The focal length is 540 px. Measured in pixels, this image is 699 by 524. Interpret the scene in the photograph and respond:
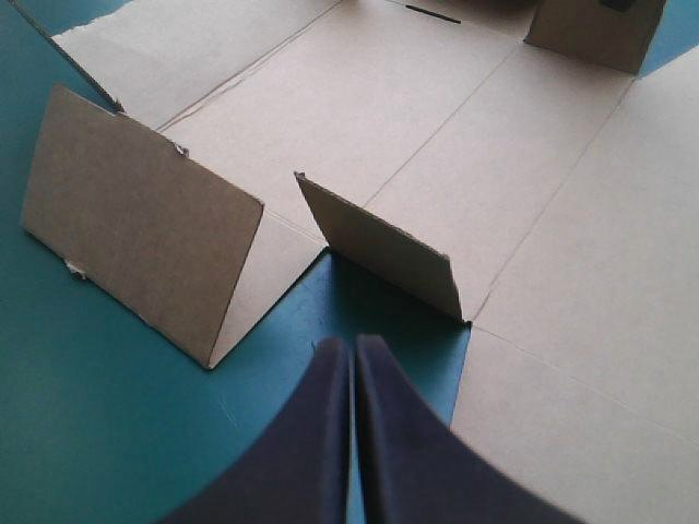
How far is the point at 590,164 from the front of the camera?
38.5 cm

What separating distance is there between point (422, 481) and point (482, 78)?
43.4 cm

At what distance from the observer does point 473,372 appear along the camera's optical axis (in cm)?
29.2

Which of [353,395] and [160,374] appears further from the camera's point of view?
[160,374]

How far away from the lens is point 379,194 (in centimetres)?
37.7

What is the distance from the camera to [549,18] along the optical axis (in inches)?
18.51

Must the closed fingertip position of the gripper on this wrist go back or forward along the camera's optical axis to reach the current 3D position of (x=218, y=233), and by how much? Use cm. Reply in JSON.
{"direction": "forward", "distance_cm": 17.1}

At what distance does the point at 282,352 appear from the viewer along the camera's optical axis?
0.30m

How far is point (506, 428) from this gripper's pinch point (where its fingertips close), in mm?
184

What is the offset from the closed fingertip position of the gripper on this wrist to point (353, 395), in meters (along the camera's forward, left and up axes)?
(-0.015, 0.000, 0.000)

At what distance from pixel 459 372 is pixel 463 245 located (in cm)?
8.8

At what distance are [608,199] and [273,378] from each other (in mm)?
248

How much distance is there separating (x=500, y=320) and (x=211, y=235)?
0.17 m

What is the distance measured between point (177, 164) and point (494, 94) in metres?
0.27

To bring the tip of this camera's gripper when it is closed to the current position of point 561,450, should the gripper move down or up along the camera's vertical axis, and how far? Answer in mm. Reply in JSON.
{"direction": "down", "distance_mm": 73}

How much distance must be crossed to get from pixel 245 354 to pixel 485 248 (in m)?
0.16

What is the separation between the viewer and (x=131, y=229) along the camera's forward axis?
321 mm

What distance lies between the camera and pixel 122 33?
528 mm

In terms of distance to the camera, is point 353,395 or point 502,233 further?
point 502,233

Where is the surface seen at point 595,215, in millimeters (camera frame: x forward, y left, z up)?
(356, -164, 13)

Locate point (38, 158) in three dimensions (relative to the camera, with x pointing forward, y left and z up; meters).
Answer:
(0.362, 0.203, 0.051)

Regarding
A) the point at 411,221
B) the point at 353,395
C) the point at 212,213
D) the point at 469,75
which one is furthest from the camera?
the point at 469,75

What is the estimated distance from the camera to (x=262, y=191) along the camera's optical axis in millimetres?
385

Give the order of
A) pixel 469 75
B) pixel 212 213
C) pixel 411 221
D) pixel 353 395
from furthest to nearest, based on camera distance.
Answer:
pixel 469 75
pixel 411 221
pixel 212 213
pixel 353 395

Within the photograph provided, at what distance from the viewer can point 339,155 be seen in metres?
0.41

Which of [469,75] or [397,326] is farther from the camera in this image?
[469,75]

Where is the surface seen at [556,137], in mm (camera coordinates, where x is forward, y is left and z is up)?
(405, -157, 73)
